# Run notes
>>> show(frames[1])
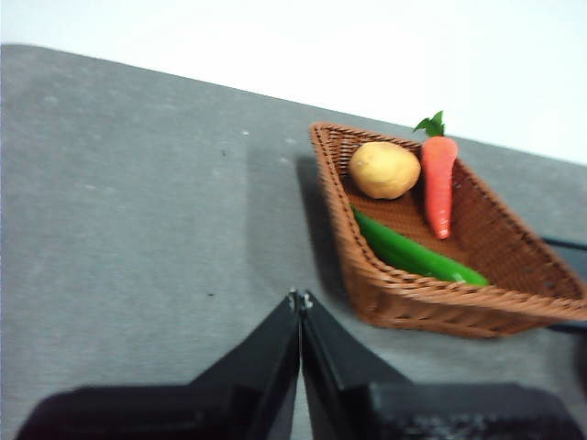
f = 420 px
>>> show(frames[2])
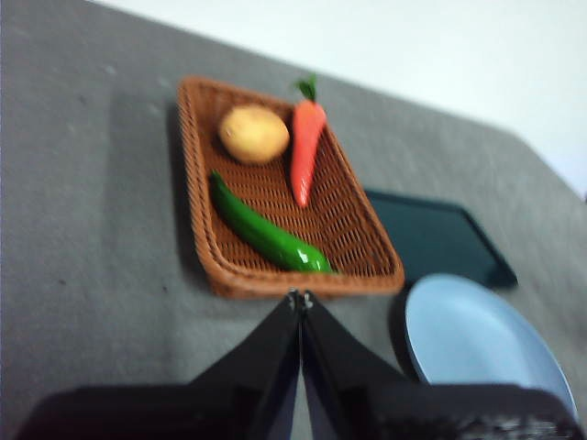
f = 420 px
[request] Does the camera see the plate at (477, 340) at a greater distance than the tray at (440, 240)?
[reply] no
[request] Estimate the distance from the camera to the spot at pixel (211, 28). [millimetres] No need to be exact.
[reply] Maybe 704 millimeters.
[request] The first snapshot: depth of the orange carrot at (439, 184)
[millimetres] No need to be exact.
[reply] About 460 millimeters from the camera.
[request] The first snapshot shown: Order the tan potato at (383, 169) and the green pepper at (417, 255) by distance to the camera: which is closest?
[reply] Looks like the green pepper.
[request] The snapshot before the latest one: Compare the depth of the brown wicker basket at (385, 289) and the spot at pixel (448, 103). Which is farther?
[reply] The spot at pixel (448, 103) is more distant.
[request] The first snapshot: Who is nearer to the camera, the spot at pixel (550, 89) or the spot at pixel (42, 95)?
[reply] The spot at pixel (42, 95), by the look of it.
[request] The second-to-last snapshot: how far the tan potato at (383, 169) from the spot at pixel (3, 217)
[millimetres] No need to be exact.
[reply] 336 millimeters
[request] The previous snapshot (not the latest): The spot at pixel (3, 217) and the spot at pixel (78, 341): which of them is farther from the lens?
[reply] My answer is the spot at pixel (3, 217).
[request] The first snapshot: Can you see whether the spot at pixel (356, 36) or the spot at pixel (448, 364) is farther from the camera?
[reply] The spot at pixel (356, 36), it's more distant.
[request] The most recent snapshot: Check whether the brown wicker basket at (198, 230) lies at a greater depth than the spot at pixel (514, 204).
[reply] no
